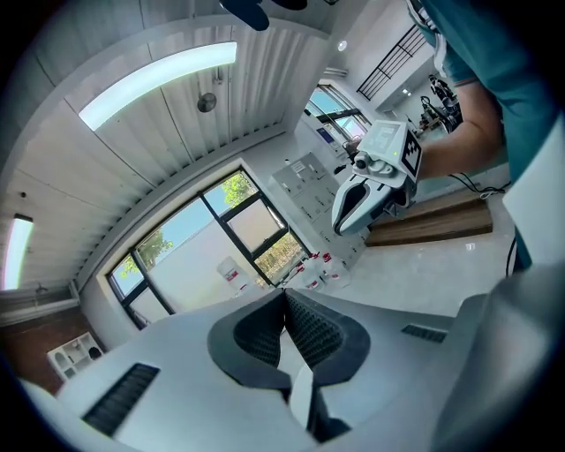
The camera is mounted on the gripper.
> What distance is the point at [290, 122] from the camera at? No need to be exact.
2.7 m
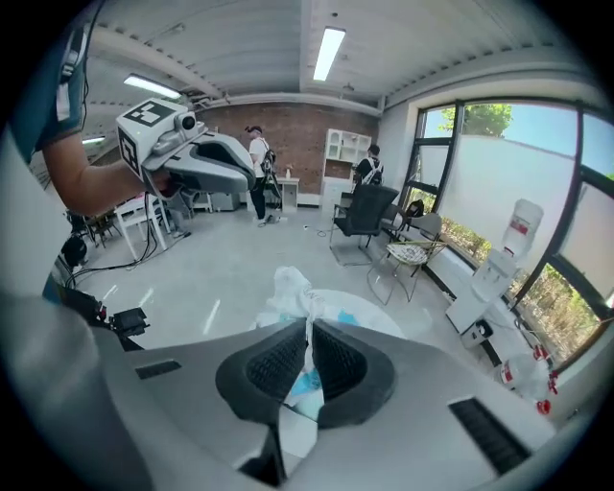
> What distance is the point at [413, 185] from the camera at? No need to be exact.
2.7 m
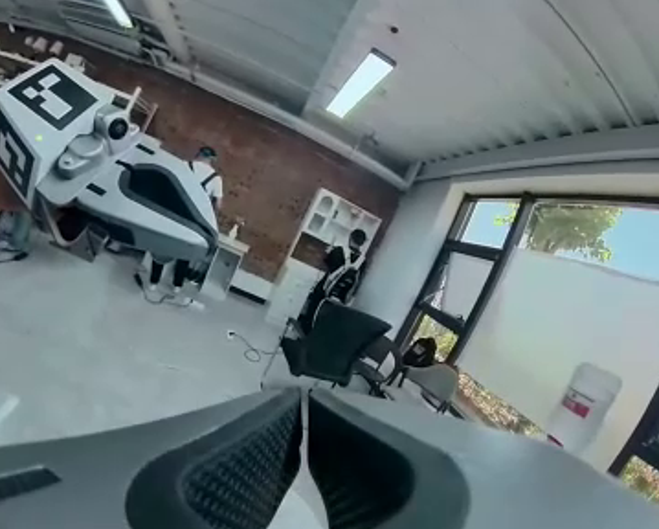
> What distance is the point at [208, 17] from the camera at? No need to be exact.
2.4 m
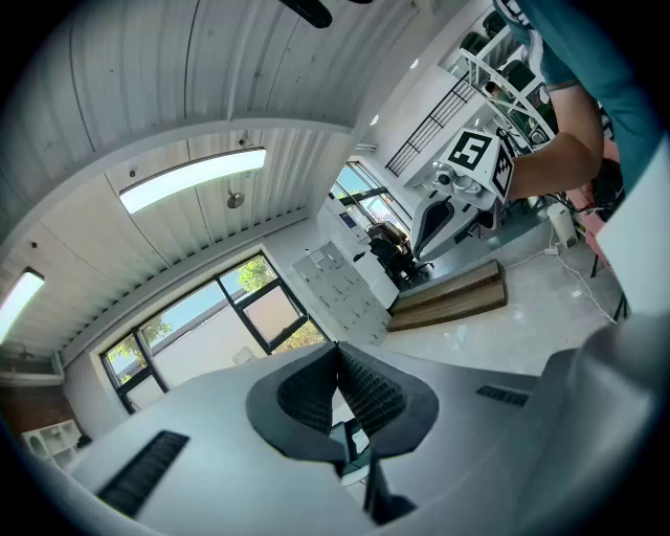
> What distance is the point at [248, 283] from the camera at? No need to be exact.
2.9 m
